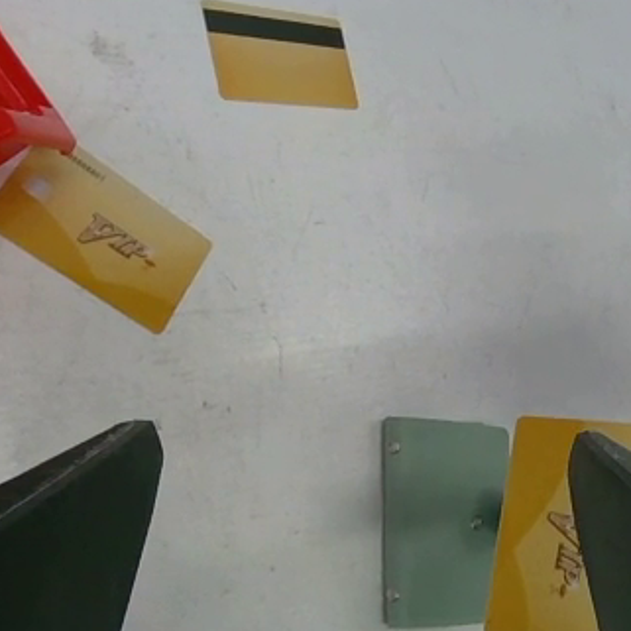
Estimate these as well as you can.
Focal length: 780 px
1. If the camera image were accidentally flipped horizontally once, which side of the gripper would the held card located at (549,525) be on, right or left? Answer in JSON.
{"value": "left"}
2. If this photo were mirrored horizontally, would the printed card located at (97,236) appear to the left or right of the held card located at (549,525)? Answer in JSON.
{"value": "right"}
3. If the image gets a direction arrow showing which way the printed card located at (97,236) must move to reach the gripper, does it point right or left? Answer in JSON.
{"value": "right"}
4. After applying np.flipud to the image, which would appear lower, the printed card located at (97,236) or the held card located at (549,525)? Answer in JSON.
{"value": "the printed card"}
